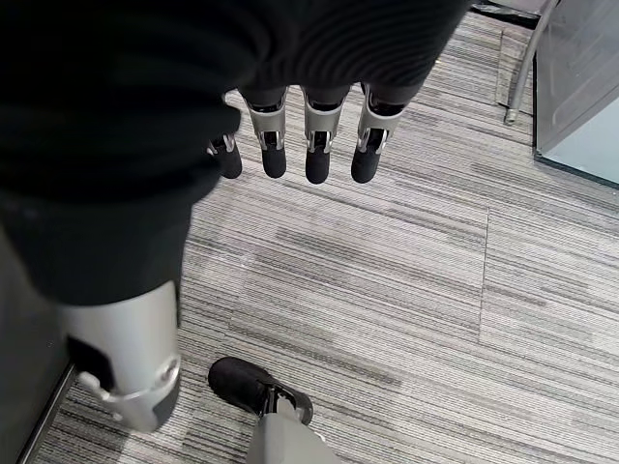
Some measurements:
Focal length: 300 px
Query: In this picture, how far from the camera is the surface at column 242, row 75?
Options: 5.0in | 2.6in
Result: 2.6in
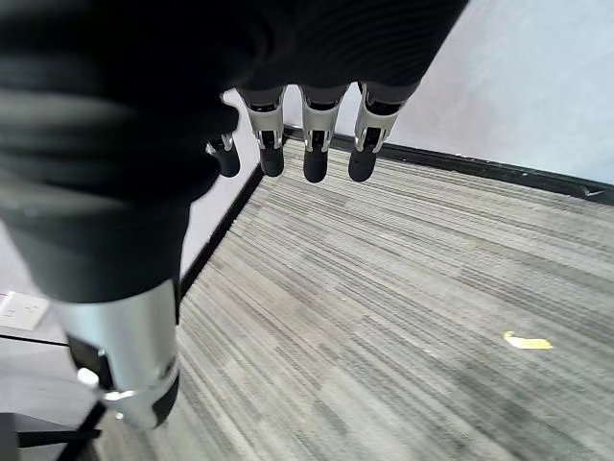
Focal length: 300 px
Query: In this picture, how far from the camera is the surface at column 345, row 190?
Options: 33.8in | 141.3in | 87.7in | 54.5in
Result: 33.8in
